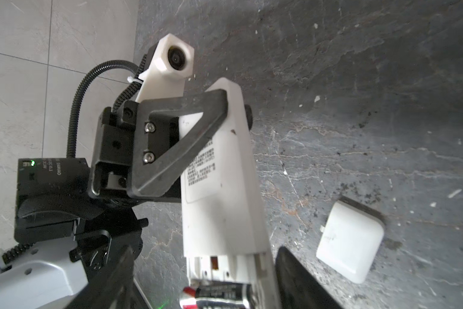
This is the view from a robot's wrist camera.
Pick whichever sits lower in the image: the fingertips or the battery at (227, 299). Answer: the battery at (227, 299)
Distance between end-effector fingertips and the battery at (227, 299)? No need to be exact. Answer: about 2 cm
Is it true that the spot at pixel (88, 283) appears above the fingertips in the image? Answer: no
